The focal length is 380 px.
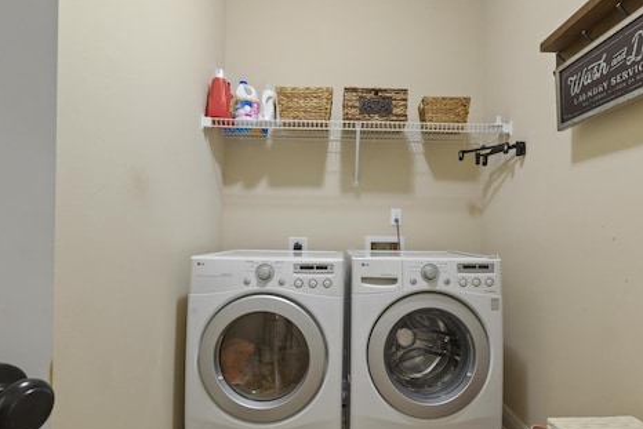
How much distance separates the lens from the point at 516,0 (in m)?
1.94

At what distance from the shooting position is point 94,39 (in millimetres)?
1126

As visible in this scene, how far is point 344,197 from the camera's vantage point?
7.83 ft

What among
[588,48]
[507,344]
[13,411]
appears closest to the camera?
[13,411]

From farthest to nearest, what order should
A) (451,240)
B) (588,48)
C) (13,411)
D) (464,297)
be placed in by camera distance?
1. (451,240)
2. (464,297)
3. (588,48)
4. (13,411)

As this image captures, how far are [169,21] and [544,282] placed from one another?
192cm

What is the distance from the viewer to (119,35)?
1250 millimetres

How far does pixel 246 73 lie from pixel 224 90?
399 millimetres

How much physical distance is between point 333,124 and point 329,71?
44 centimetres

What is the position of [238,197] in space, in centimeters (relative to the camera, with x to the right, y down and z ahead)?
(-51, -10, 240)

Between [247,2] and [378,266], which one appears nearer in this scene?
[378,266]

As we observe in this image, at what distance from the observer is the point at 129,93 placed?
4.29 feet

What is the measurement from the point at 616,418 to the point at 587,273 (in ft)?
1.60

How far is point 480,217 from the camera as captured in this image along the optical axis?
2.34 meters

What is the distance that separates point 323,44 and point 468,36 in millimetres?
925

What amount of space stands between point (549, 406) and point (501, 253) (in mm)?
792

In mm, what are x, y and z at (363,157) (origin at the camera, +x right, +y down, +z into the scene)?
(271, -353, 2389)

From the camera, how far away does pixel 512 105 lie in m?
1.95

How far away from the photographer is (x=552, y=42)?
141 centimetres

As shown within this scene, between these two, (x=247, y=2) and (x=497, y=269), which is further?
(x=247, y=2)

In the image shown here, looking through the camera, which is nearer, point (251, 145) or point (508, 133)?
point (508, 133)

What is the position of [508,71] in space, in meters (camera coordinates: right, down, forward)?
(1.01, -0.77, 2.01)

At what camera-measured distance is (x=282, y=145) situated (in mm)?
2394
